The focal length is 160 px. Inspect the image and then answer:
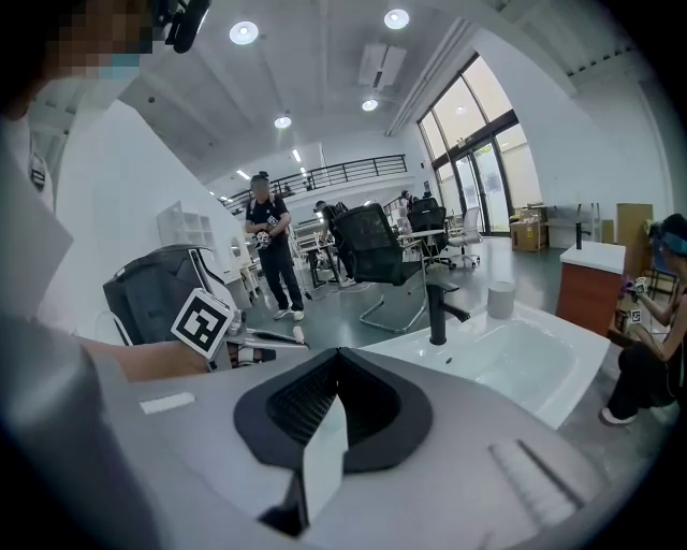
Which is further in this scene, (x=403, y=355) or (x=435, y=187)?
(x=435, y=187)

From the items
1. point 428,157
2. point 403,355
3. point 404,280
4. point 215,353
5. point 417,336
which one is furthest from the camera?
point 428,157

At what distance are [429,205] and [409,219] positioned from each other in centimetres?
32.6

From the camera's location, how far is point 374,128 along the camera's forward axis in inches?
191.31

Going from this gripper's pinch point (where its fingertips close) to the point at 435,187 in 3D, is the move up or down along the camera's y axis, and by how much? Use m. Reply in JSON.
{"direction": "up", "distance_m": 2.858}

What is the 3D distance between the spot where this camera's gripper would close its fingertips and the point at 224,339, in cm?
15.2

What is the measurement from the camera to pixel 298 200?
558.6 centimetres

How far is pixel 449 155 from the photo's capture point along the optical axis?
3.64 m

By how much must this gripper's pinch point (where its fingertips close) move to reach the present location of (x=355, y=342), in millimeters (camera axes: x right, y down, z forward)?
(116, 516, 1129)

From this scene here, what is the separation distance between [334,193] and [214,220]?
4.09 m

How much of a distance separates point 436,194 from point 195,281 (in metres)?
6.22

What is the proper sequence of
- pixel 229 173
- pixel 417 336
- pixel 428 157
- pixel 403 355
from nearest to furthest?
pixel 403 355
pixel 417 336
pixel 428 157
pixel 229 173

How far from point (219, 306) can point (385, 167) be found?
6.90 meters

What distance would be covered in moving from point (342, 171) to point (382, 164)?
154.8cm

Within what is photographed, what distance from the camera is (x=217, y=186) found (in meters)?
5.22

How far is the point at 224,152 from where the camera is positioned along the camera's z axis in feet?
14.20

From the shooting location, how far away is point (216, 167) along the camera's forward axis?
4.63 meters

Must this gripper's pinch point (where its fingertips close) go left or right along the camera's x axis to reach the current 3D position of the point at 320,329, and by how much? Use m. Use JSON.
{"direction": "left", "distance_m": 0.210}

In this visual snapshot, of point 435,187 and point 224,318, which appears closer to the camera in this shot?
point 224,318

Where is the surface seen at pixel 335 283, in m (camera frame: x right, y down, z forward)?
(-0.127, 0.228, 3.047)

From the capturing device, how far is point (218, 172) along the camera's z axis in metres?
4.81

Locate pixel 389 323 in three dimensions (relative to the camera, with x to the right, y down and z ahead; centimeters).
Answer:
(40.6, 45.8, 134.0)

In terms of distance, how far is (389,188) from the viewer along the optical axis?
18.522 ft

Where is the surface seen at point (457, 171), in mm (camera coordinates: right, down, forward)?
(3307, -2850, 3642)

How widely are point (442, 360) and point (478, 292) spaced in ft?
5.11

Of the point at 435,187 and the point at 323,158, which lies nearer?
the point at 435,187

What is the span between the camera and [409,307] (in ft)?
4.92
